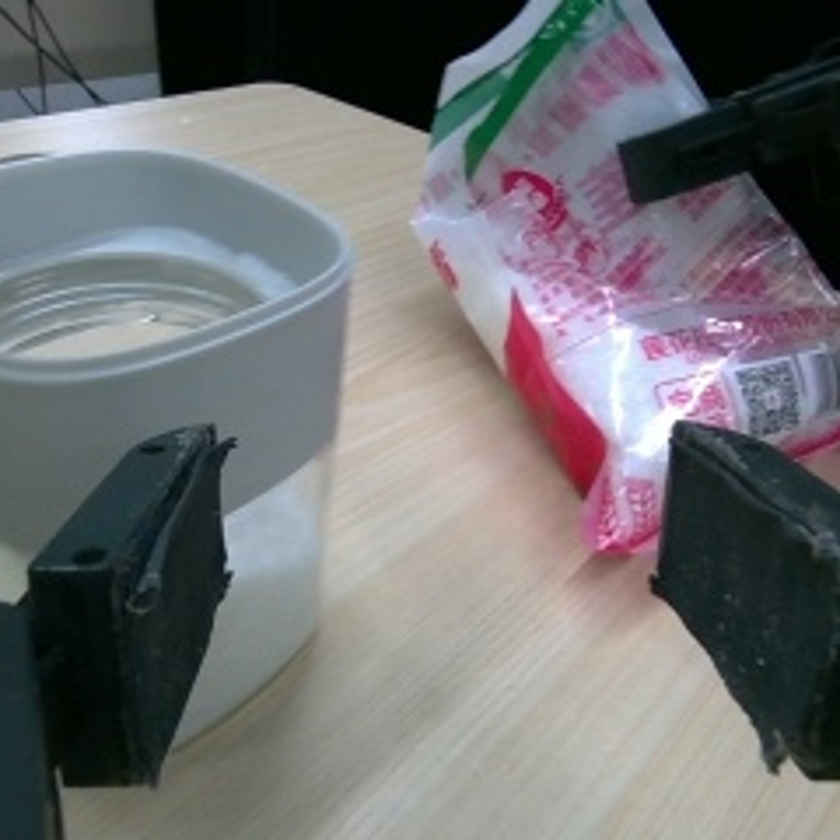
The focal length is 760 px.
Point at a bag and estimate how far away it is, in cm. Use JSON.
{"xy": [642, 299], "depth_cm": 27.0}
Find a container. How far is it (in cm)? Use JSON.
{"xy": [117, 330], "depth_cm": 16.7}
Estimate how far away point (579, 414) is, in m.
0.236
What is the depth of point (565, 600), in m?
0.213
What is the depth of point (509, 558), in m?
0.224
